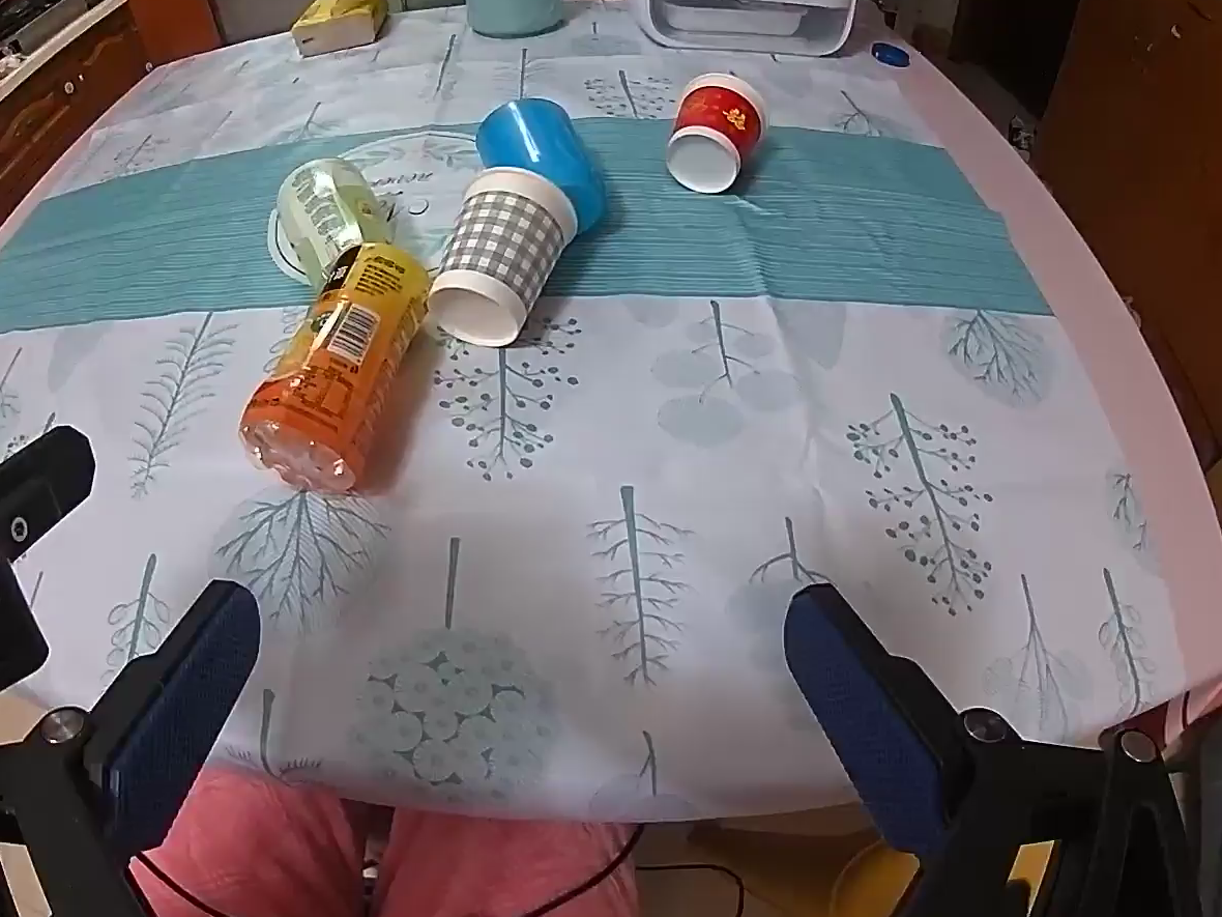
- If the image were flipped so that up becomes down, which side of the red paper cup @ x=722, y=111 would the blue cup @ x=526, y=135 be on, left or right?
- Left
- The orange juice bottle @ x=308, y=425 sits toward which compass direction, east or west, if this photo was taken with the camera level and looking north?
- West
- Turn this photo 90° to the right: does the red paper cup @ x=722, y=111 end up below or above the orange juice bottle @ x=308, y=425?
- Below
- With image rows numbered from the top starting at zero, is the row number of the orange juice bottle @ x=308, y=425 smaller than that of the red paper cup @ x=722, y=111?
- No
